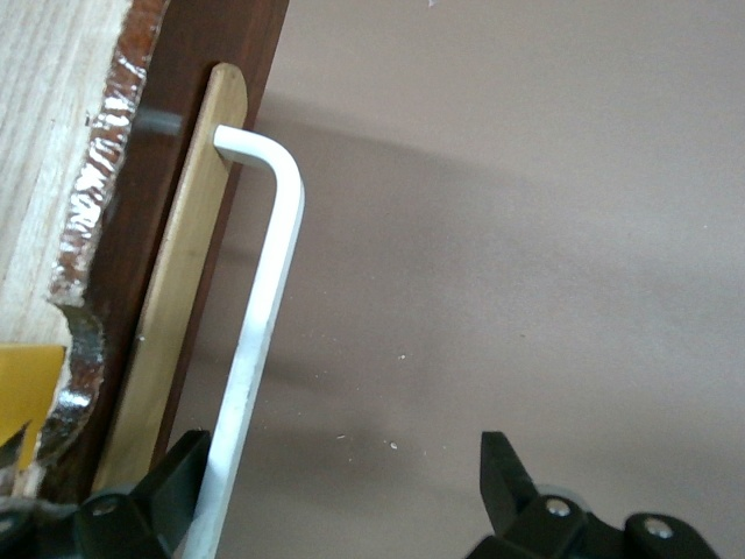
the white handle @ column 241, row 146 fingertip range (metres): 0.113
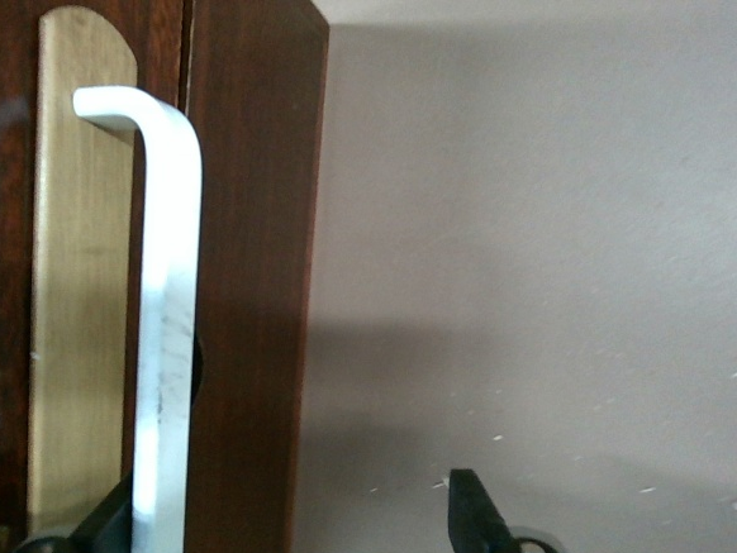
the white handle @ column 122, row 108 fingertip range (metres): 0.127
